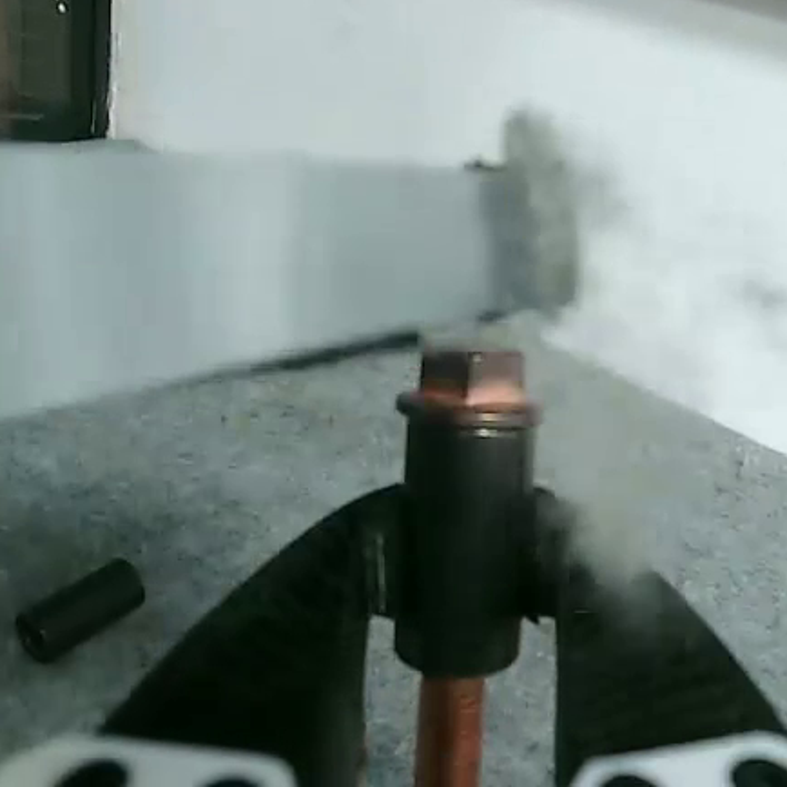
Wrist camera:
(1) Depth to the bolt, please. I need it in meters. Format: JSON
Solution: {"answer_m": 0.105}
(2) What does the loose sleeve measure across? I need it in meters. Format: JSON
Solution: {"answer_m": 0.017}
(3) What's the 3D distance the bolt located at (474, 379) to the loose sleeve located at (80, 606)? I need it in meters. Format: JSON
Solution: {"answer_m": 0.208}
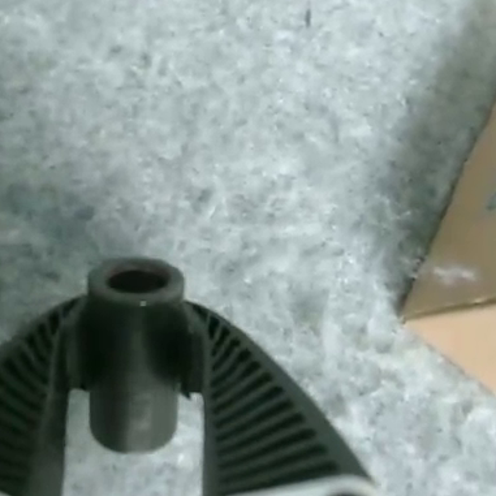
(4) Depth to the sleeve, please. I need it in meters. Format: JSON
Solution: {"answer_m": 0.113}
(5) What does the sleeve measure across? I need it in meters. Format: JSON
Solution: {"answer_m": 0.025}
